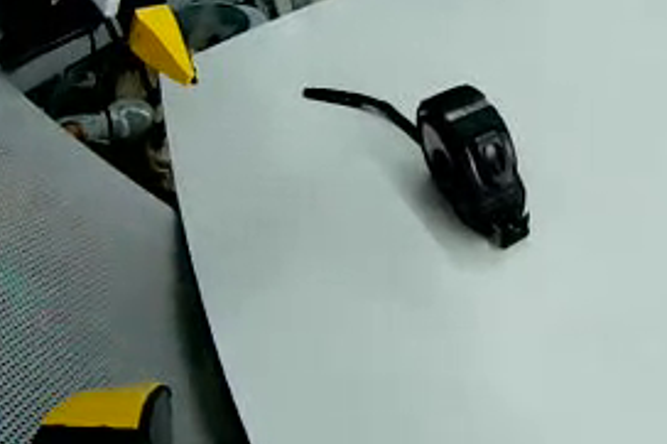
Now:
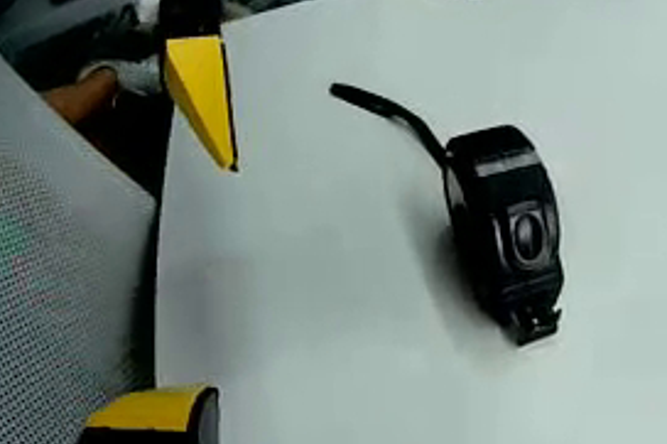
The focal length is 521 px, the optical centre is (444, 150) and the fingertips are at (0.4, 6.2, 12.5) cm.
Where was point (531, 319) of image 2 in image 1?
[507, 225]
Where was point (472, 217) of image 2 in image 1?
[449, 155]
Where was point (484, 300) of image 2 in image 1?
[468, 217]
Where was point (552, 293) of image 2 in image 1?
[520, 202]
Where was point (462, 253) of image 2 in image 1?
[443, 191]
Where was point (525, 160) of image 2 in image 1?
[481, 104]
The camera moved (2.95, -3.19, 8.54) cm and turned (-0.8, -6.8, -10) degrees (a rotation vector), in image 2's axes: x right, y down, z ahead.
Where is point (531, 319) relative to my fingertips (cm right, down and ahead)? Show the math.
In image 1: (507, 225)
Lens distortion: too large to triangulate
Depth ≈ 25.8 cm
Right of the camera ≈ 4.5 cm
Down from the camera ≈ 8.8 cm
Offset = (right, down, depth) − fingertips = (4.5, 8.8, 25.8) − (0.4, 6.2, 12.5) = (4.1, 2.6, 13.3) cm
Between the fingers? no
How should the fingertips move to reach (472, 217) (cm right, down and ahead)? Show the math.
In image 1: (449, 155)
Lens distortion: small
With the camera's turn undone = (449, 155) rotated by (0.8, 6.8, 10) degrees = (511, 154)
Shift in y = 154 − 217 = -63 px
Pixels from centre = 154 − 150 = 4 px
Depth = (focal length × move down − pixels from centre × move ahead) / shift = (521 × (-3.19) − 4 × 8.54) / (-63) = (-1661.99 − 34.16) / (-63) = -1696.15 / (-63) = 26.9 cm
Right of the camera = (x − centre x) × depth / focal length = (472 − 444) × 26.9 / 521 = 1.4 cm
Down from the camera = (y − centre y) × depth / focal length = (217 − 150) × 26.9 / 521 = 3.5 cm
Offset = (right, down, depth) − fingertips = (1.4, 3.5, 26.9) − (0.4, 6.2, 12.5) = (1.0, -2.7, 14.4) cm
Between the fingers? no
